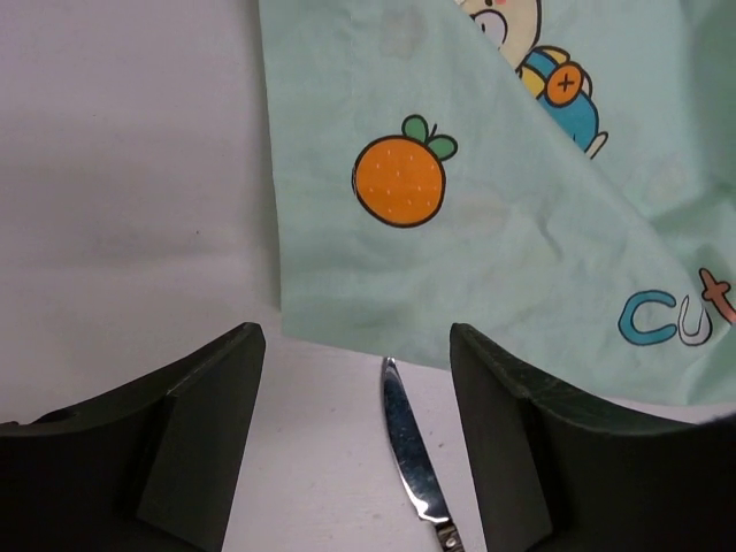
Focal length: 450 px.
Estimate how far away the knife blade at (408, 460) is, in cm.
23.2
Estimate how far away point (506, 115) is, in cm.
17.6
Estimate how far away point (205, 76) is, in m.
0.153
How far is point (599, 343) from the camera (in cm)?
23.3
